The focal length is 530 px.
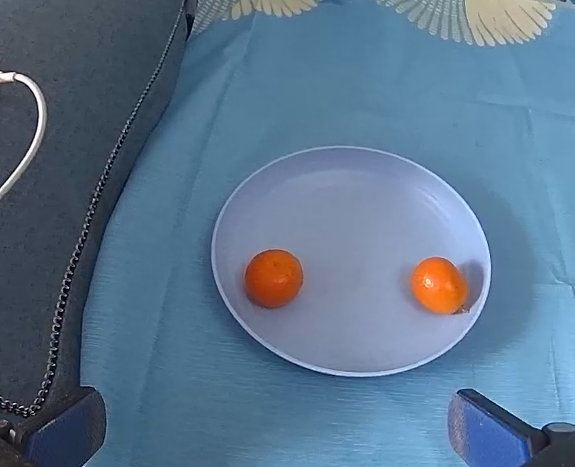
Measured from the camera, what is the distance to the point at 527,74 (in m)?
0.537

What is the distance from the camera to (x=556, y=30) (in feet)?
1.912

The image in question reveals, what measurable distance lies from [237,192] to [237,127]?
0.100m

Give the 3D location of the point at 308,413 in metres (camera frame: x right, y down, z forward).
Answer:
(0.014, 0.113, 0.319)

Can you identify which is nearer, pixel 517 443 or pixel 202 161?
pixel 517 443

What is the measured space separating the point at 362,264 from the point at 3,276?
0.801 feet

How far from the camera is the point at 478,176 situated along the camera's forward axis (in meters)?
0.448

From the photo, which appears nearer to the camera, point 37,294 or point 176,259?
point 37,294

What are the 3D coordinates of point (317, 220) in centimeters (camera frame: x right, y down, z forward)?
(2.3, -1.0, 40.3)

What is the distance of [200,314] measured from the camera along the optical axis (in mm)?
356

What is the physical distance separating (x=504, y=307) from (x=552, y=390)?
73mm

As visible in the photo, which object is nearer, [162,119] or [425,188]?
[425,188]

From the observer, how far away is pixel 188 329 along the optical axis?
35.0cm

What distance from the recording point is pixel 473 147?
1.538 ft

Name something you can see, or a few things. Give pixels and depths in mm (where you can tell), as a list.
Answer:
- pale blue plate (352, 188): 421 mm
- blue sofa armrest (10, 188)

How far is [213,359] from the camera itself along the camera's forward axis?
0.337 m

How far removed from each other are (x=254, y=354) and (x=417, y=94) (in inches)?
12.56

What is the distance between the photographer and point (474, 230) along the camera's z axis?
1.246ft
